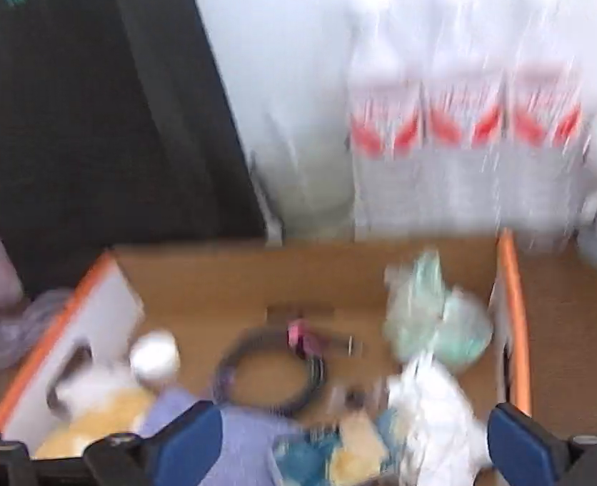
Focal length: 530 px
The estimated depth of the surface at (428, 32) from the camera is 37.5 centimetres.
From the camera's viewpoint, the farther of the surface at (271, 143) and the surface at (233, 435) is the surface at (271, 143).
In camera coordinates, the surface at (106, 419) has a depth of 30.1 centimetres.
The additional distance from the camera to the surface at (236, 156), beyond the surface at (152, 43), is 12.3 centimetres.
The camera sees the surface at (579, 384) at a depth of 30.7 centimetres.
The surface at (271, 143) lies at a distance from the surface at (236, 156) of about 3.6 centimetres.
The surface at (152, 43) lies at a distance from the surface at (233, 435) of about 27.9 centimetres.
